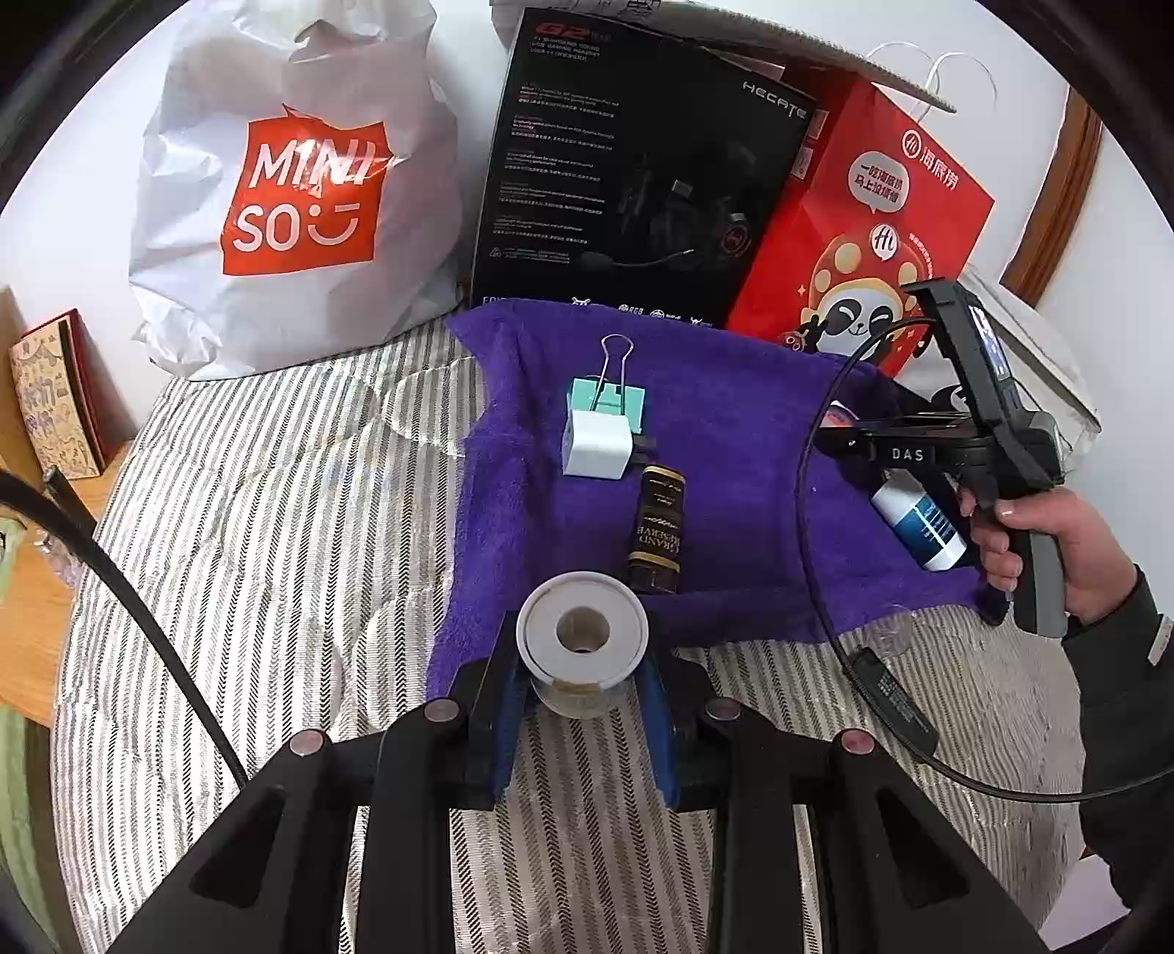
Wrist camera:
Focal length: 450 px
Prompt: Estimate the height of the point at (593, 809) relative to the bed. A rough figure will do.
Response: about 0 in

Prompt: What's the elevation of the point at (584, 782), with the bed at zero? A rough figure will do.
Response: about 0 in

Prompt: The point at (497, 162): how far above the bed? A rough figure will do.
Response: about 5 in

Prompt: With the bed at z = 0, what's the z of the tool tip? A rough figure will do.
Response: about 2 in

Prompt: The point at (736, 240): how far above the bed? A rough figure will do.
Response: about 4 in

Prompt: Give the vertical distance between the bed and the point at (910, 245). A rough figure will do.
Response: about 6 in

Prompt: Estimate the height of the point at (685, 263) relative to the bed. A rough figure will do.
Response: about 3 in

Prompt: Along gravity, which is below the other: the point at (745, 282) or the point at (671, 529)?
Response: the point at (671, 529)

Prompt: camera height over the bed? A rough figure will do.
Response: about 7 in

